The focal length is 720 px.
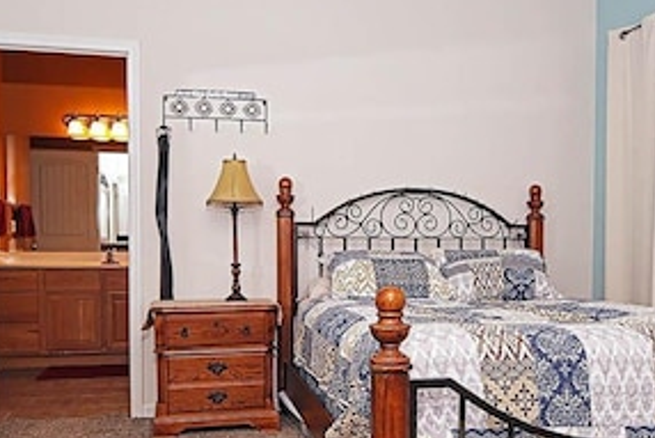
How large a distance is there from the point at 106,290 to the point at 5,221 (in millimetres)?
1066

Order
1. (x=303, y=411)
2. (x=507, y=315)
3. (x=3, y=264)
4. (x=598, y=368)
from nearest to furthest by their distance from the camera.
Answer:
(x=598, y=368)
(x=507, y=315)
(x=303, y=411)
(x=3, y=264)

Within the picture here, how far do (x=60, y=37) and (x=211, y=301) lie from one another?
1.60 metres

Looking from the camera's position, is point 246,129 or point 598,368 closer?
point 598,368

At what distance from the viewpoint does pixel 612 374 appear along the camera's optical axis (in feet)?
6.69

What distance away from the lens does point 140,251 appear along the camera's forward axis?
159 inches

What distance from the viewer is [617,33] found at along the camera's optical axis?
4281 mm

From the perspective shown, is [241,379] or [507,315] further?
[241,379]

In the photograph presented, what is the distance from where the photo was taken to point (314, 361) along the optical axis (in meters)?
3.13

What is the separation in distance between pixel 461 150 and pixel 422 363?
260cm

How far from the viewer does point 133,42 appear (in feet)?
13.4

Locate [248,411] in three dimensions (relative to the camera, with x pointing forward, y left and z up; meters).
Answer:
(3.64, 0.40, -0.99)

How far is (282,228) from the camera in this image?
4.03 metres

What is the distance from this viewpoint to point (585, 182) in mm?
4552

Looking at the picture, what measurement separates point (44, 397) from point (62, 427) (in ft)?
3.07

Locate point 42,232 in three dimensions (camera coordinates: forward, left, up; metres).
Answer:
(6.24, 2.38, -0.14)

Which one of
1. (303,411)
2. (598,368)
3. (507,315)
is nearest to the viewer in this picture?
(598,368)

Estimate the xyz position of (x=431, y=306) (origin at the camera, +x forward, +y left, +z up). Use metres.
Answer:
(3.26, -0.49, -0.41)

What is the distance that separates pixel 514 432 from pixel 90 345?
447 cm

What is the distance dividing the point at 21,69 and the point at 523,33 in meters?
4.03

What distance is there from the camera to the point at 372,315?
2779 mm

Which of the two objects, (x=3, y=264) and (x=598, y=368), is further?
(x=3, y=264)

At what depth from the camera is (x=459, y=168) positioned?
438cm
